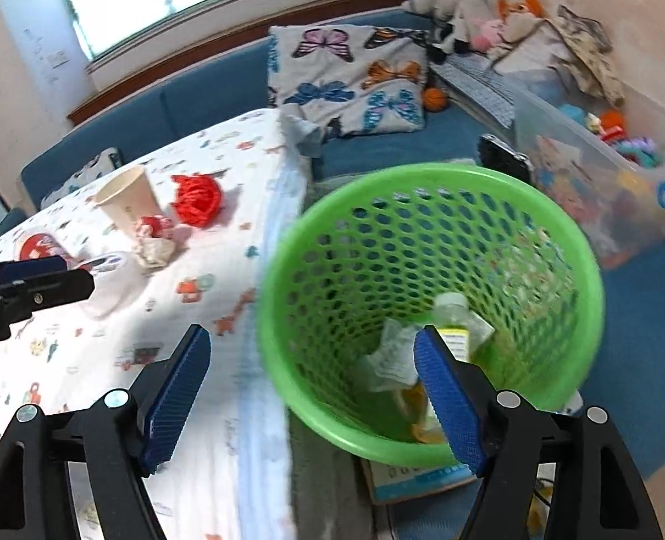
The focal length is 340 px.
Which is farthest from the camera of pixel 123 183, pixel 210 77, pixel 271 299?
pixel 210 77

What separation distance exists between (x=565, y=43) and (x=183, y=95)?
53.20 inches

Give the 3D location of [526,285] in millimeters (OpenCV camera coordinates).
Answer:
(200, 20, 309)

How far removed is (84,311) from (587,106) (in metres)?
1.06

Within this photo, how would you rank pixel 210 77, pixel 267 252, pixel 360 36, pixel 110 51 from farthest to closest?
pixel 110 51
pixel 210 77
pixel 360 36
pixel 267 252

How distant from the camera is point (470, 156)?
0.84 m

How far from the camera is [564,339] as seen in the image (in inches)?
8.39

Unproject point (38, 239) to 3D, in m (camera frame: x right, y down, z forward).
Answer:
(-0.394, -0.031, 0.328)

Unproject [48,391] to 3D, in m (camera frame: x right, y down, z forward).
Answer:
(-0.294, 0.138, 0.247)

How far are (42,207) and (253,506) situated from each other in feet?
6.11

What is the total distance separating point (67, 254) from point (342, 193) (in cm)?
34.3

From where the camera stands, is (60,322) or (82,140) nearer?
(60,322)

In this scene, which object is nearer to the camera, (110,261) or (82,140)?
(110,261)

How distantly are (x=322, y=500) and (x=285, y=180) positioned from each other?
0.34 metres

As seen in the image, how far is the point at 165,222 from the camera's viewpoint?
335 millimetres

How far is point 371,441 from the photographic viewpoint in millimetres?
177

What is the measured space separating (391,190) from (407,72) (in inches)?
37.84

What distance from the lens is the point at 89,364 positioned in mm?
262

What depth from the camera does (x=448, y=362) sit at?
0.10 m

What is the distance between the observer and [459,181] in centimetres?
31.2

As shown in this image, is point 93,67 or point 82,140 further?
point 93,67

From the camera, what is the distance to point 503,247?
32.2cm

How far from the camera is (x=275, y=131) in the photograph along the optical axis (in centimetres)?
49.7
